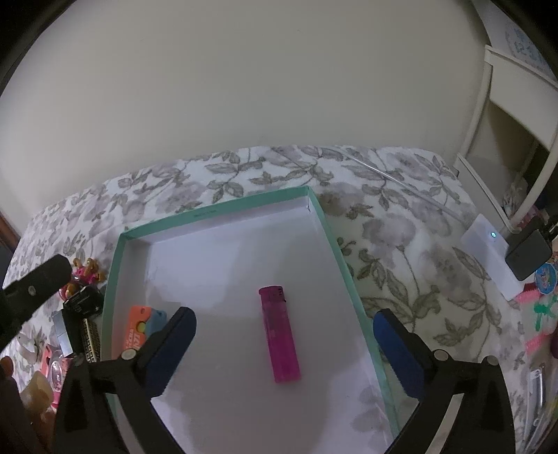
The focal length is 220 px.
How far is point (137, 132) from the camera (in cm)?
29.3
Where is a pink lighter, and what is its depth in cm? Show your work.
Location: (274, 305)
Edge pixels: (266, 336), (291, 331)
Apparent span = √((291 − 266)² + (336 − 331)²) = 25 px
True span ≈ 1.9 cm
Distance from the camera = focal length × true span ÷ apparent span = 220 × 1.9 ÷ 25 = 16.7 cm
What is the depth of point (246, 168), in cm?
29.1
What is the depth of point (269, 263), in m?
0.200
